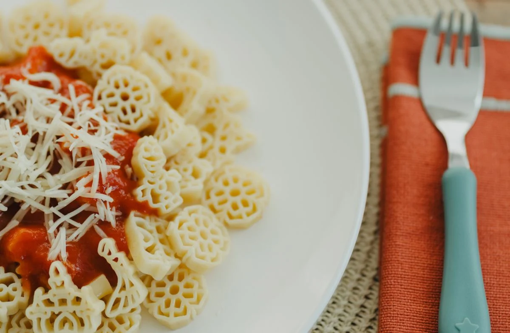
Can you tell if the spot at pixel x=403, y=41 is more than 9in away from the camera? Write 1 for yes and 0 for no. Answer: 1
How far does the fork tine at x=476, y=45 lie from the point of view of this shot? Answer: It's about 12.2in away.
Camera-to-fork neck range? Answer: Its depth is about 11.6in.
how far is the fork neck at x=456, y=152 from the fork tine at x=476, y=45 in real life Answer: ~1.8in
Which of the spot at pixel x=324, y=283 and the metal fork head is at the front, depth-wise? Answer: I'd say the spot at pixel x=324, y=283.
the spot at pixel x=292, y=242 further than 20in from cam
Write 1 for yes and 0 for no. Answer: 0
